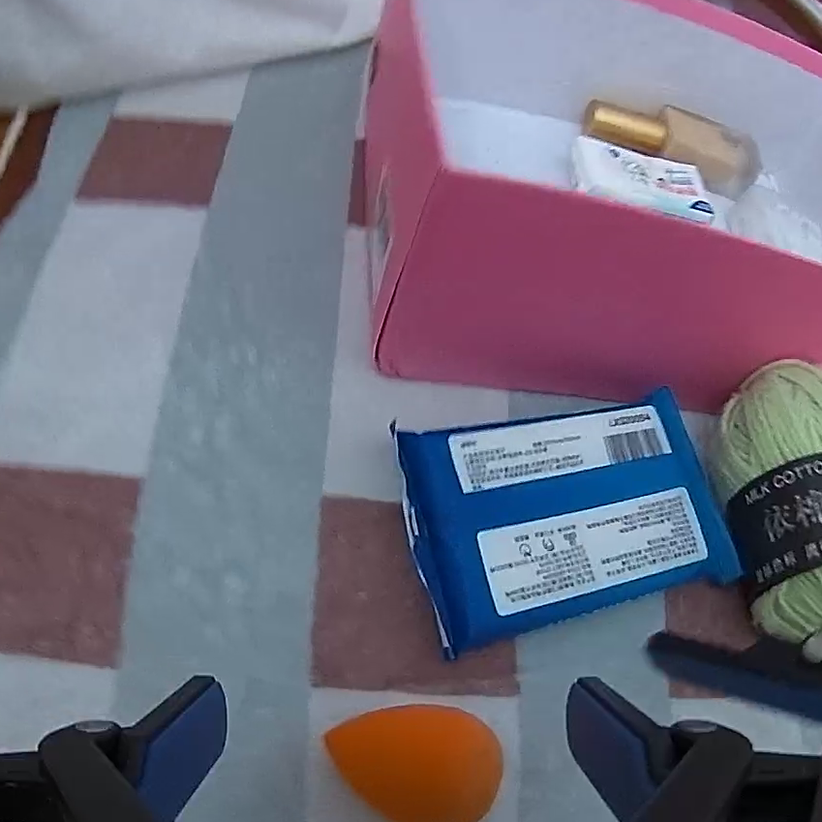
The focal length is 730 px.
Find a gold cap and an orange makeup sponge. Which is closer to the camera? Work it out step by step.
Gold cap: at (607, 122), depth ≈ 34.6 cm
Orange makeup sponge: at (424, 764), depth ≈ 19.6 cm
Compare the depths: 19.6 < 34.6
Closer: orange makeup sponge
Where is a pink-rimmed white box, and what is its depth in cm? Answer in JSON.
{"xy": [510, 279], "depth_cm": 22.3}
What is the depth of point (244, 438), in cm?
25.6
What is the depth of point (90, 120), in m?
0.31
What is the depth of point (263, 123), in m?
0.32
